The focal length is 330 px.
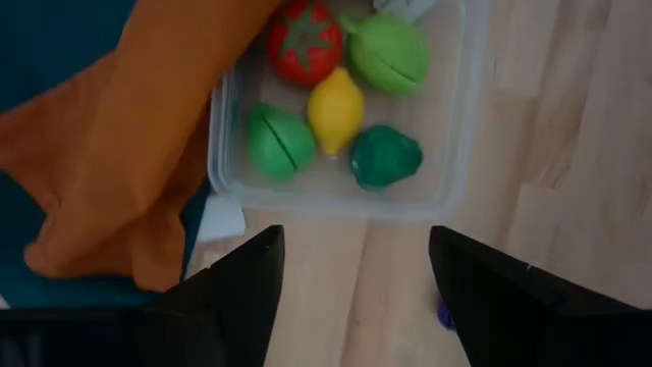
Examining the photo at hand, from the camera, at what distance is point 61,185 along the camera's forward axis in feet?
0.796

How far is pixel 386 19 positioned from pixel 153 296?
27.7cm

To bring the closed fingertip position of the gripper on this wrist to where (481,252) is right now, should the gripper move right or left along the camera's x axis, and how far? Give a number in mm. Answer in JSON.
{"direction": "right", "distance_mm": 29}

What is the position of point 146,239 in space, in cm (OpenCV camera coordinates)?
(-14.0, 4.0, 25.2)

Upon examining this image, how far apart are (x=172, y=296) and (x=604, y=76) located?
0.402m

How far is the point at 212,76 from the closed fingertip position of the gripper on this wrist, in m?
0.136

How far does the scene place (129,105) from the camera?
22.5cm

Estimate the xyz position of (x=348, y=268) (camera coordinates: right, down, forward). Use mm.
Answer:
(19, 73, 296)

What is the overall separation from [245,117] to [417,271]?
8.06 inches

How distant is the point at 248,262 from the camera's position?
3.05 inches

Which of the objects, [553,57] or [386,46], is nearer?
[386,46]

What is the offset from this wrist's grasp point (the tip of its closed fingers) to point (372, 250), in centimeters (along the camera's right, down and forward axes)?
(3.0, 3.8, 18.8)

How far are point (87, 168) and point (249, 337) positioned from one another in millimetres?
220

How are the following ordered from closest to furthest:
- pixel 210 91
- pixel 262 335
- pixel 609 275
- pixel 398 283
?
1. pixel 262 335
2. pixel 210 91
3. pixel 398 283
4. pixel 609 275

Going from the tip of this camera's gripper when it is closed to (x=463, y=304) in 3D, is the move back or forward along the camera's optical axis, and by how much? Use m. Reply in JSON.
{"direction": "back", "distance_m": 0.024}

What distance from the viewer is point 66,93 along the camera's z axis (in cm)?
24.2

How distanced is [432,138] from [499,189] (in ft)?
0.273

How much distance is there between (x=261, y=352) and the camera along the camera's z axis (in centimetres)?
8.4

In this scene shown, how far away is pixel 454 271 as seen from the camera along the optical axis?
89mm

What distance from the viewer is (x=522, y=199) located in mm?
312

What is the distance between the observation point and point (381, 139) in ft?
0.794

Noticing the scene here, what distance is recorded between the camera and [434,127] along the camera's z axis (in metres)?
0.291

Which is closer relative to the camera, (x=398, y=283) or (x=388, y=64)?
(x=388, y=64)

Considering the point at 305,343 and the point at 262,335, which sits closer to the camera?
the point at 262,335

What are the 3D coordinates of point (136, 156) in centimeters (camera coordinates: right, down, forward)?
(-12.8, -2.0, 21.8)

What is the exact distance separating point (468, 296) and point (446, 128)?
0.235 metres

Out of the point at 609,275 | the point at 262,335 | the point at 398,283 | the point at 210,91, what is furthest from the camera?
the point at 609,275
